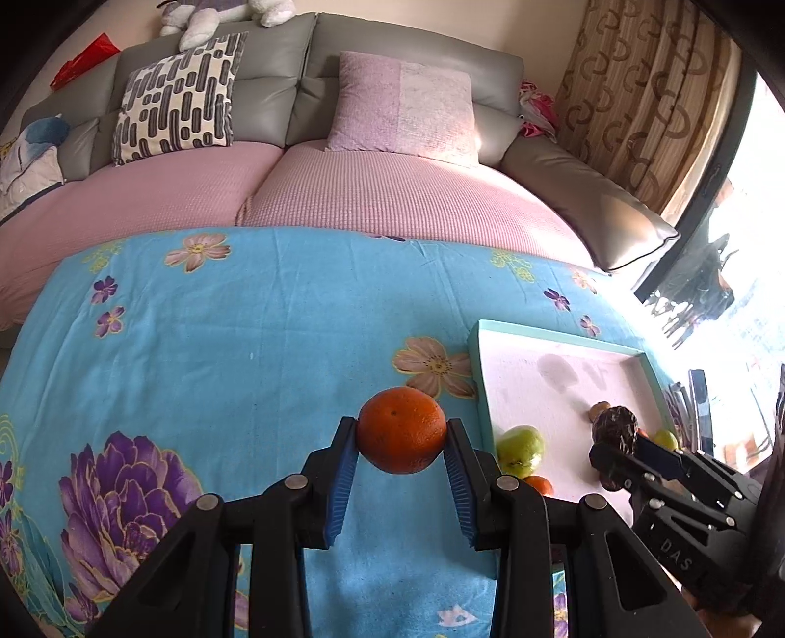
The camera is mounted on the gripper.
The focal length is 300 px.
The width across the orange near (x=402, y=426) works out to 3.4 centimetres.
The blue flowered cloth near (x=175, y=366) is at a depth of 21.1 centimetres.
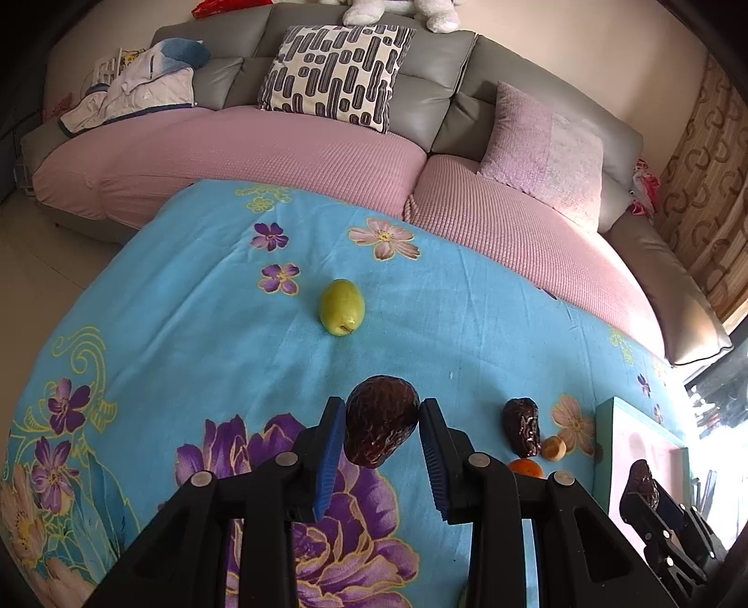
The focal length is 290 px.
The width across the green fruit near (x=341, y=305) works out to 3.8 centimetres.
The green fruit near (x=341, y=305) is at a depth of 23.1 centimetres.
